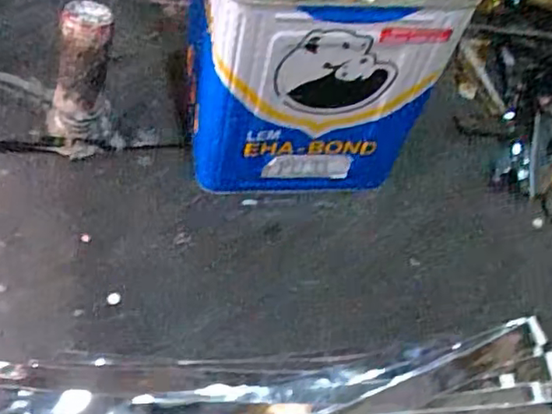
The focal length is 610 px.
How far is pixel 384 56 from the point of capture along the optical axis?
1.932 feet

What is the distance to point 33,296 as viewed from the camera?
599 mm

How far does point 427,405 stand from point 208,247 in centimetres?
27.3

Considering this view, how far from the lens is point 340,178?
0.724 m

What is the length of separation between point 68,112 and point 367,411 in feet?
1.451

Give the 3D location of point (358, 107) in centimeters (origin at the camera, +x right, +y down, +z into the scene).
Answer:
(8.1, -10.1, 63.5)

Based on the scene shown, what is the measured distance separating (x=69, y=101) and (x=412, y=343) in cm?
44.3

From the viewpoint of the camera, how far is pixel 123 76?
2.563 feet

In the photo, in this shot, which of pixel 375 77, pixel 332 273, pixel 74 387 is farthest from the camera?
pixel 332 273

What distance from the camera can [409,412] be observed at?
0.580 meters

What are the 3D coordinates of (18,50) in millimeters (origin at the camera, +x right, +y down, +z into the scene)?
(-325, -197, 744)

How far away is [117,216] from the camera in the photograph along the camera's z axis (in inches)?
26.64

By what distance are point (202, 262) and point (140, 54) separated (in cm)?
32.7

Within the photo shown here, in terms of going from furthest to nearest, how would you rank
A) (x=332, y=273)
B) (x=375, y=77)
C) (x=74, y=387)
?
(x=332, y=273)
(x=375, y=77)
(x=74, y=387)

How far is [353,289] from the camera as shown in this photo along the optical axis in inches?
26.14

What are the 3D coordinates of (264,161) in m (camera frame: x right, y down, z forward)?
(-0.014, -0.050, 0.679)

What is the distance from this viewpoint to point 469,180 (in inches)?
30.24

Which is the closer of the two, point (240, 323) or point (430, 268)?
point (240, 323)

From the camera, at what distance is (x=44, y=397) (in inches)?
20.83

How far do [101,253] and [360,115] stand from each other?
12.19 inches

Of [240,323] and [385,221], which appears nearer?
[240,323]

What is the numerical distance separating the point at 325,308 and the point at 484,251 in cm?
20.4
